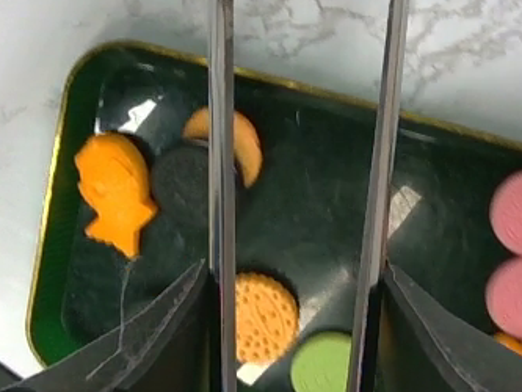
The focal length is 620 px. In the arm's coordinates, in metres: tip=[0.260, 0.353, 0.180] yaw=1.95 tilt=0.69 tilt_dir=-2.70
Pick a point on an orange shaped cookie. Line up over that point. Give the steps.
Orange shaped cookie: pixel (112, 168)
Spot straight below the gripper: (314, 177)
Gap right in the picture ~ -0.097 m
Gap up in the picture ~ 0.007 m
Picture right, in the arm's axes = (cos(yaw), sin(yaw)) = (cos(1.95), sin(1.95)) = (-0.370, 0.929)
Picture up, in the arm's axes = (-sin(yaw), cos(yaw)) = (-0.929, -0.370)
Move = gap right * picture right + gap up * picture up = -0.097 * (-0.370, 0.929) + 0.007 * (-0.929, -0.370) = (0.029, -0.093) m
Target = tip + move = (0.260, 0.353) + (0.029, -0.093) = (0.289, 0.260) m
Length of the move = sqrt(0.029**2 + (-0.093)**2) = 0.097 m
Lined up to begin with (within 0.02 m)? 0.097 >= 0.02, so no
